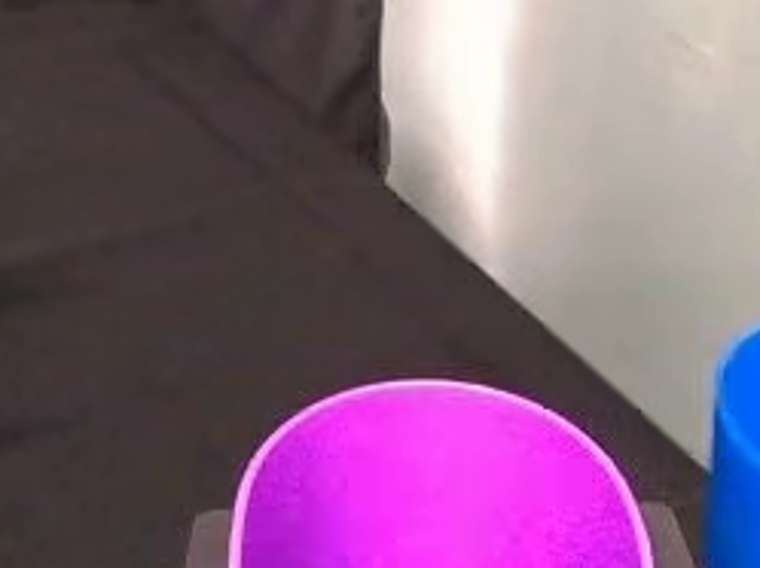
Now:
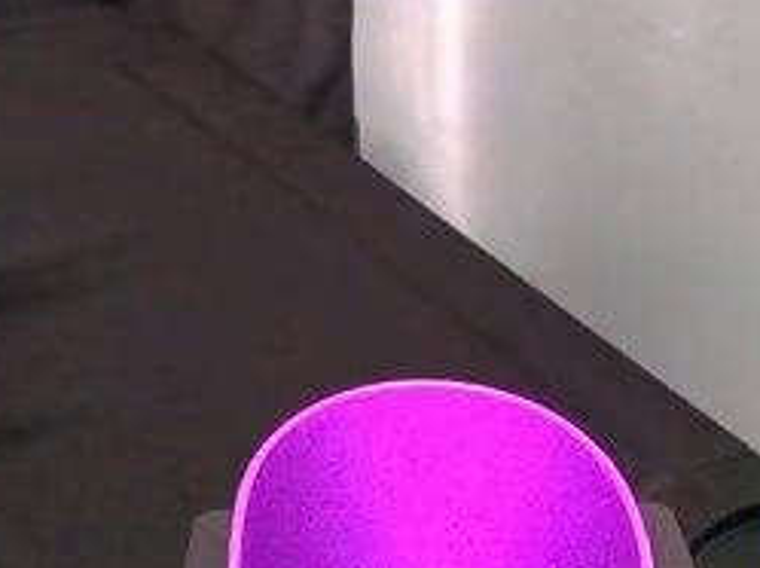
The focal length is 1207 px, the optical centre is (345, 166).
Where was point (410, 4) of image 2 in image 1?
[447, 6]
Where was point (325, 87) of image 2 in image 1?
[348, 89]
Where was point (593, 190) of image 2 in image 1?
[620, 204]
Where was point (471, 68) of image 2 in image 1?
[504, 74]
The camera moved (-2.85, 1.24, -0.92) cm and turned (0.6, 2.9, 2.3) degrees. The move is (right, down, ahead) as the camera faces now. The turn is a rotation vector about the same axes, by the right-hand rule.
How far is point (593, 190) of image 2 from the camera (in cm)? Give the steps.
In image 1: (620, 204)
Lens distortion: small
Without the rotation = (620, 204) rotated by (-0.6, -2.9, -2.3) degrees = (558, 206)
Parallax in x = 558 - 593 = -35 px
Pixels from centre = 558 - 345 = 213 px
Depth = (focal length · move right - pixels from centre · move ahead) / parallax = (1207 · (-2.85) - 213 · (-0.92)) / (-35) = (-3439.95 - (-195.96)) / (-35) = -3243.99 / (-35) = 92.7 cm
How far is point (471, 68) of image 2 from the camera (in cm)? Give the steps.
In image 1: (504, 74)
Lens distortion: small
Without the rotation = (504, 74) rotated by (-0.6, -2.9, -2.3) degrees = (439, 82)
Parallax in x = 439 - 471 = -32 px
Pixels from centre = 439 - 345 = 94 px
Depth = (focal length · move right - pixels from centre · move ahead) / parallax = (1207 · (-2.85) - 94 · (-0.92)) / (-32) = (-3439.95 - (-86.48)) / (-32) = -3353.47 / (-32) = 104.8 cm
